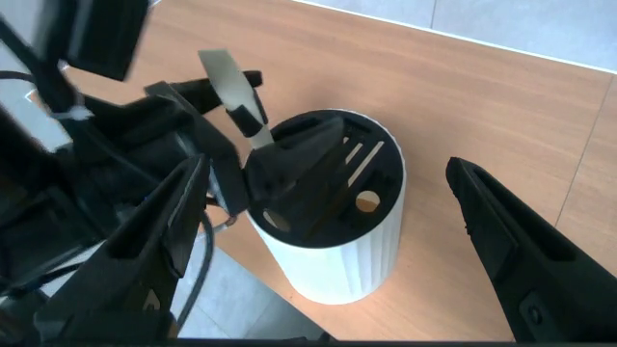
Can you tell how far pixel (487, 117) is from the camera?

Approximately 20.6 in.

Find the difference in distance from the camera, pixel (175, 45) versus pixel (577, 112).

About 12.7 in further away.

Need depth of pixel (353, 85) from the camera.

Around 24.7 in.

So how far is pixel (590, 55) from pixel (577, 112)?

Around 4.9 in, point to point.

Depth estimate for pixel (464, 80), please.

Approximately 22.6 in.

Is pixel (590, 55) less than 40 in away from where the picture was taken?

Yes

